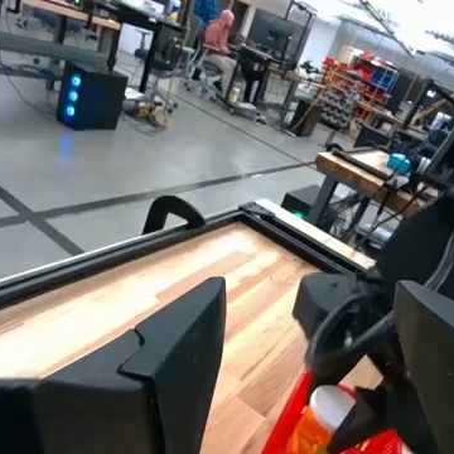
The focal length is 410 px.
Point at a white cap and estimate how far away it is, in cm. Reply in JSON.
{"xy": [331, 401], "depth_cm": 33.3}
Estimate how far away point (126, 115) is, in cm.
423.5
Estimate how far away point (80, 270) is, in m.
0.499
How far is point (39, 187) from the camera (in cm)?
237.4
